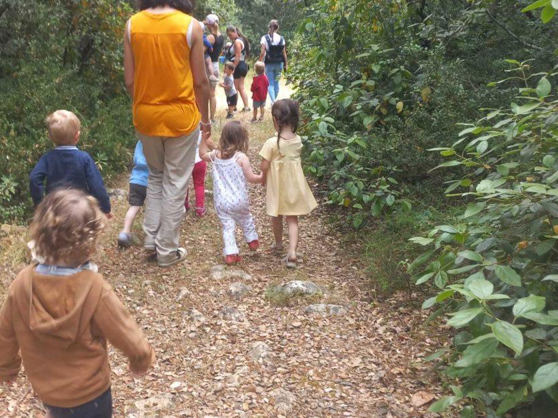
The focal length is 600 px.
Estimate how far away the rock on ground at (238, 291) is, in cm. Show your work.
Endpoints: (226, 290), (250, 290)
Physical size ≈ 17.9 cm
Apparent size = 250 - 226 = 24 px
Depth = focal length · physical size / apparent size = 600 · 17.9 / 24 = 447.5 cm
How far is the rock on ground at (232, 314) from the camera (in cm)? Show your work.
Endpoints: (221, 312), (245, 316)
Physical size ≈ 17.4 cm
Apparent size = √((245 - 221)² + (316 - 312)²) = 24 px
Depth = focal length · physical size / apparent size = 600 · 17.4 / 24 = 435.0 cm
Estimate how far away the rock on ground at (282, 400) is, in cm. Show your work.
Endpoints: (270, 399), (296, 399)
Physical size ≈ 14.2 cm
Apparent size = 296 - 270 = 26 px
Depth = focal length · physical size / apparent size = 600 · 14.2 / 26 = 327.7 cm
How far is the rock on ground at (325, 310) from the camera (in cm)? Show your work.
Endpoints: (304, 310), (345, 310)
Physical size ≈ 28.4 cm
Apparent size = 345 - 304 = 41 px
Depth = focal length · physical size / apparent size = 600 · 28.4 / 41 = 415.6 cm
